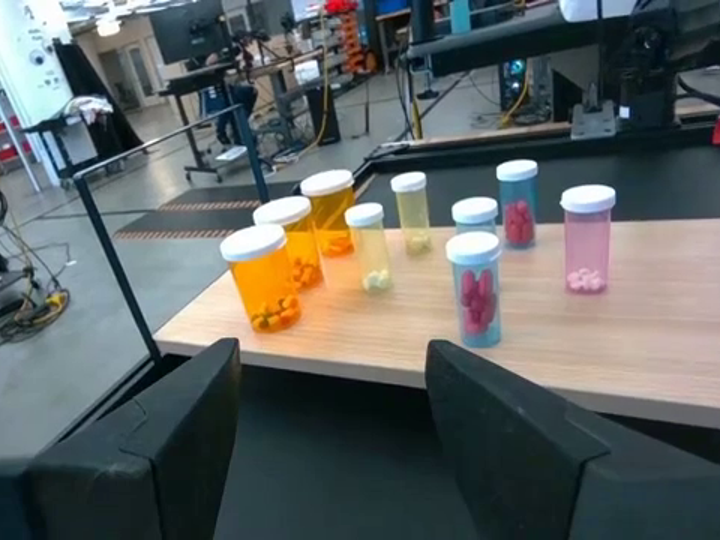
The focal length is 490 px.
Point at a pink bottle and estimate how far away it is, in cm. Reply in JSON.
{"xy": [588, 201], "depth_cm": 26.7}
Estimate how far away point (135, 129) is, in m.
3.70
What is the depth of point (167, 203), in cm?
310.7
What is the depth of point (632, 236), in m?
0.34
